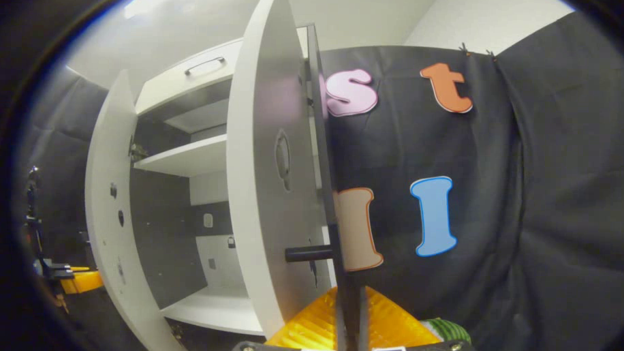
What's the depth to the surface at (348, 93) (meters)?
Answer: 0.447 meters
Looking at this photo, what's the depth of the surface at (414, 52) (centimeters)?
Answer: 42.1 centimeters
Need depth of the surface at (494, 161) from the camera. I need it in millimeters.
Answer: 349 millimeters
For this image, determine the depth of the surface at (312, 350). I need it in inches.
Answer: 2.1 inches
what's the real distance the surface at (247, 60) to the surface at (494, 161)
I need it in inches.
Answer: 19.5 inches
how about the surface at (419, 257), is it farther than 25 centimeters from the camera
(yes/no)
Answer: yes
